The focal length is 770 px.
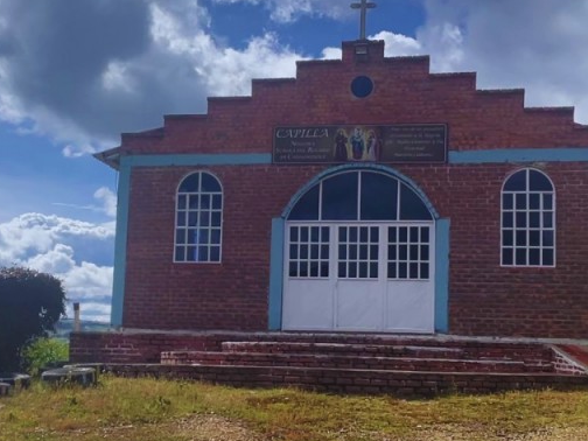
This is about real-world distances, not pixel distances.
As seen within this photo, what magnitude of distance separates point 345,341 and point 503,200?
3.80 metres

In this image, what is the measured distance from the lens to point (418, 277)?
538 inches

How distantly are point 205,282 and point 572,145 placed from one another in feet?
22.5

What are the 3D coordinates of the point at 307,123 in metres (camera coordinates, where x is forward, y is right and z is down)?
(14.28, 0.24, -1.79)

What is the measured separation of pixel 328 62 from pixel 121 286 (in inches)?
223

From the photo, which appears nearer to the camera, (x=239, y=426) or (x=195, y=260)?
(x=239, y=426)

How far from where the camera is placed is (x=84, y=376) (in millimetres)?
10595

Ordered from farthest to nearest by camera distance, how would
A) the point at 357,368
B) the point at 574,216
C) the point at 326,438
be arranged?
the point at 574,216, the point at 357,368, the point at 326,438

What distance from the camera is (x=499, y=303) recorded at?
1328 cm

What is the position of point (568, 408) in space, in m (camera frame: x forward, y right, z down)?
(8.75, 3.11, 2.13)

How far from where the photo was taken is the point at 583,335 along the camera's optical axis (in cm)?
1296

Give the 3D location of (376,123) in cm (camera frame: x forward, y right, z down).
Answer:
(1410, 148, -176)

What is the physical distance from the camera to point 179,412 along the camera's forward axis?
8.52 metres

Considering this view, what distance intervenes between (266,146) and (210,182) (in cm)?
125

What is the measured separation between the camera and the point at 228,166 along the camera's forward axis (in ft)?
47.1

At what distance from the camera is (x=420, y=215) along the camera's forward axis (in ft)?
45.3

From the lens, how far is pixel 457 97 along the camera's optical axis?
1393 cm

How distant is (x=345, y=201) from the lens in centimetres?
1406

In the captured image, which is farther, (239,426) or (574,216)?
(574,216)

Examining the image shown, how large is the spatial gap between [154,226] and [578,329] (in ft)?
25.2

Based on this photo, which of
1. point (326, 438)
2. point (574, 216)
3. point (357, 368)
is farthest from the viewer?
point (574, 216)

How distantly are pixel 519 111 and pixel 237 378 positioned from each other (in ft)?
22.4

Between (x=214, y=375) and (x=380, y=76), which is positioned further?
(x=380, y=76)
